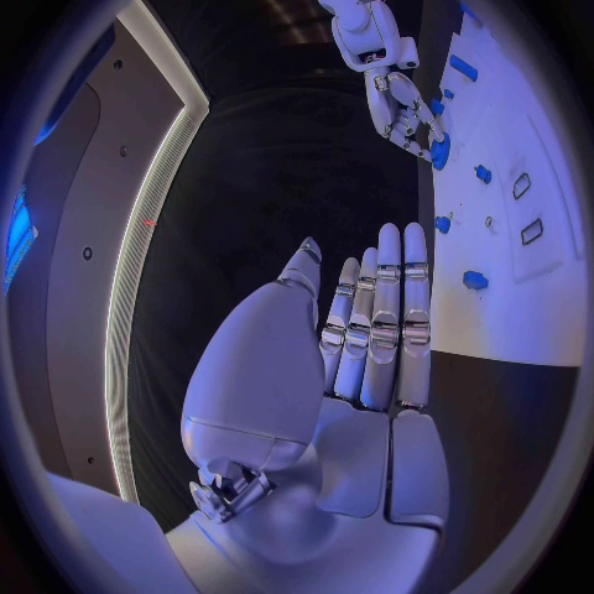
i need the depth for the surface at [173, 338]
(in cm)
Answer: 78.8 centimeters
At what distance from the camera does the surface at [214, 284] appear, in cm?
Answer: 74.1 centimeters
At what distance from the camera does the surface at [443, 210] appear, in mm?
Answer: 215 millimeters
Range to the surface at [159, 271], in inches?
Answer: 36.1 inches
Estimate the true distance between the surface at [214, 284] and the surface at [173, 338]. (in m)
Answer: 0.395 meters
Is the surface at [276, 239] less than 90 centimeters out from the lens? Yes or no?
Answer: yes
